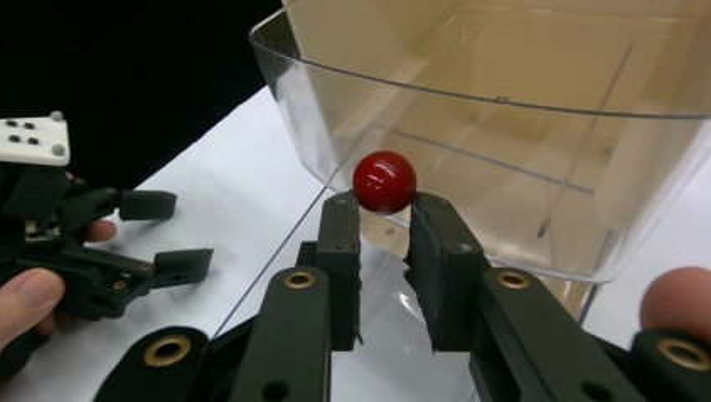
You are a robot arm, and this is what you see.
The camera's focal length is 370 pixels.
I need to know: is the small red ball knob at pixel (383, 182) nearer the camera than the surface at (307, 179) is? Yes
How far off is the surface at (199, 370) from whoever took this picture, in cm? Close to 5.4 cm.
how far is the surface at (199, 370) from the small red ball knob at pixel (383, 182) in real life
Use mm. They're about 69 mm apart.
